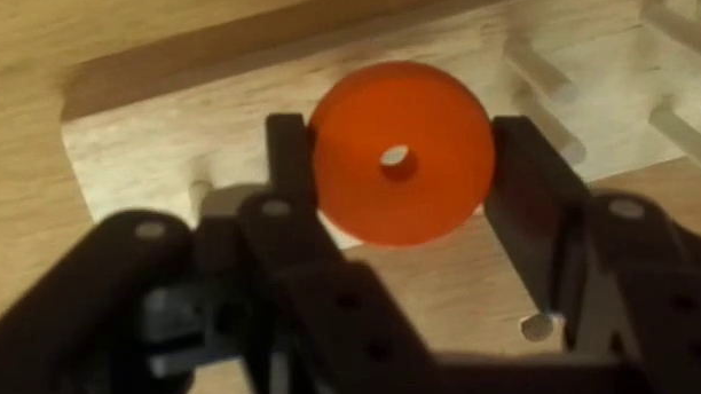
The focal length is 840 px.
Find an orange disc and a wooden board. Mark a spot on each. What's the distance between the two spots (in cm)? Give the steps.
Orange disc: at (402, 124), depth ≈ 15.5 cm
Wooden board: at (173, 139), depth ≈ 19.9 cm
Gap in the image plane ≈ 4.6 cm
Depth gap = 19.9 − 15.5 = 4.4 cm
Total distance = √(gap in the image plane² + depth gap²) = √(4.6² + 4.4²) = 6.4 cm
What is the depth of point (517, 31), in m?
0.20
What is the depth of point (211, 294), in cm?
11.7
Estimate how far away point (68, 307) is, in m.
0.10
